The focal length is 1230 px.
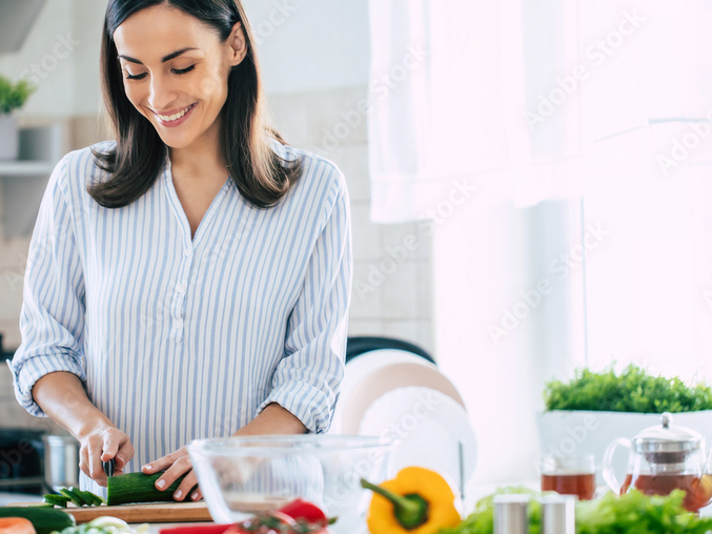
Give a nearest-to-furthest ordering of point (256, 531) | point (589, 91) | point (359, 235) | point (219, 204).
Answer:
point (256, 531)
point (219, 204)
point (589, 91)
point (359, 235)

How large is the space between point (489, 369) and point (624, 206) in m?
0.47

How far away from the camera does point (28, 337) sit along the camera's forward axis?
1598 millimetres

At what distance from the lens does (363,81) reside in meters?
2.63

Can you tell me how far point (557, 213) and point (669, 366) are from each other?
17.2 inches

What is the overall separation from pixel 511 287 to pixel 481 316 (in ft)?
0.29

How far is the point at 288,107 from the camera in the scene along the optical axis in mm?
2748

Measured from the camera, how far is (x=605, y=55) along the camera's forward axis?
2186mm

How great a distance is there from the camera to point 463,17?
243cm

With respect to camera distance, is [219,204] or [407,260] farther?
[407,260]

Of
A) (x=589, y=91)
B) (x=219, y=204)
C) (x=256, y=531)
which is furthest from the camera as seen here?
(x=589, y=91)

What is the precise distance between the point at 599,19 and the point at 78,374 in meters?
1.14

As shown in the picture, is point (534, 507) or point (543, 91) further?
point (543, 91)

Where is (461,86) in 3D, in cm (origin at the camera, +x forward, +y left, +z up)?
(244, -21, 36)

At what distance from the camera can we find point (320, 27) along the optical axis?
269 cm

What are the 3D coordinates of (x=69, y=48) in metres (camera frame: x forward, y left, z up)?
(3.11, 0.73, 0.56)

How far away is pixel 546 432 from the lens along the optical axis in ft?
6.46

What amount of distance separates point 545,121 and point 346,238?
78 centimetres

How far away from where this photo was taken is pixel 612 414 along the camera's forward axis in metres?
1.87

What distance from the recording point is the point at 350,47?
264 cm

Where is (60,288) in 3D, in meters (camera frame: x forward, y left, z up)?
(1.63, 0.39, -0.03)

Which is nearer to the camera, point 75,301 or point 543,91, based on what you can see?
point 75,301

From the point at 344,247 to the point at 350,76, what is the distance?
1.08 meters
